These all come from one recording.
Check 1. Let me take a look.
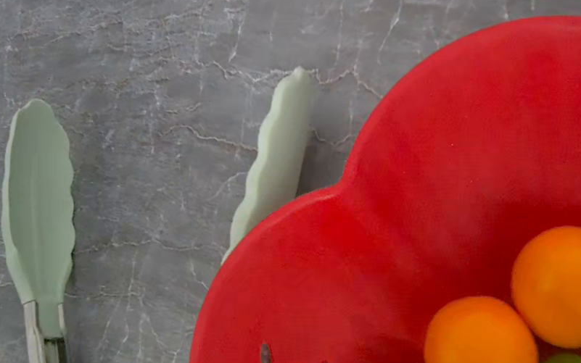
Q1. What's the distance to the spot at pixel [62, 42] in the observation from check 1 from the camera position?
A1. 0.301 meters.

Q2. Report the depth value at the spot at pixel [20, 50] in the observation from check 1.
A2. 0.314 meters.

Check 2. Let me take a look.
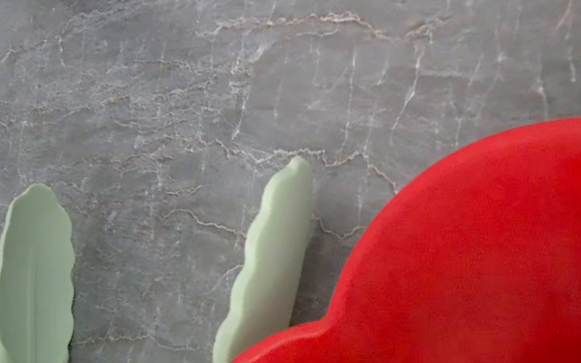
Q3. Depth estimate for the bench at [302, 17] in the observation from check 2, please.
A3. 0.229 meters.

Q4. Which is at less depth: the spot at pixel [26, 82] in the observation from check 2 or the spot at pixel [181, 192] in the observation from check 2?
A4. The spot at pixel [181, 192] in the observation from check 2.

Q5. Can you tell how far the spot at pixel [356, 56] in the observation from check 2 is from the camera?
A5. 0.206 meters.

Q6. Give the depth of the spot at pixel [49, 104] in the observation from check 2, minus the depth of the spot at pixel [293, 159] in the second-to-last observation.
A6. 0.115 meters.

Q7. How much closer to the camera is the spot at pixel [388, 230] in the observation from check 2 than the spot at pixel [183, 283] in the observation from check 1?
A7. 0.099 meters.

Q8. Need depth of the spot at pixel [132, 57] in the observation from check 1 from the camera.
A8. 0.274 meters.

